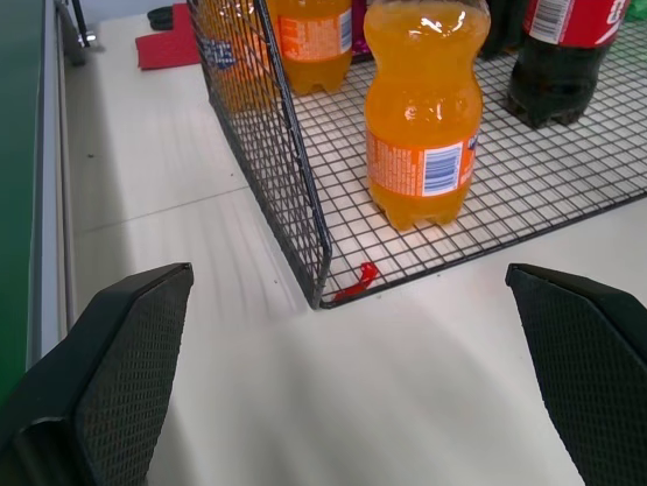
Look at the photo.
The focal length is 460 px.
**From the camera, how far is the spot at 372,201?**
Roughly 0.307 m.

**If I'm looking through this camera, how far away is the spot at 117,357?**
Roughly 0.066 m.

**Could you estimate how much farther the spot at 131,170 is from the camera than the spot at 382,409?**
Roughly 0.137 m.

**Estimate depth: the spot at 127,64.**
Roughly 0.470 m.

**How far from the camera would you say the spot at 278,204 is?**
Roughly 0.262 m.

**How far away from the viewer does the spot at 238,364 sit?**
Roughly 0.226 m.

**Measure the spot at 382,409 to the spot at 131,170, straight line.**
Roughly 0.256 m.

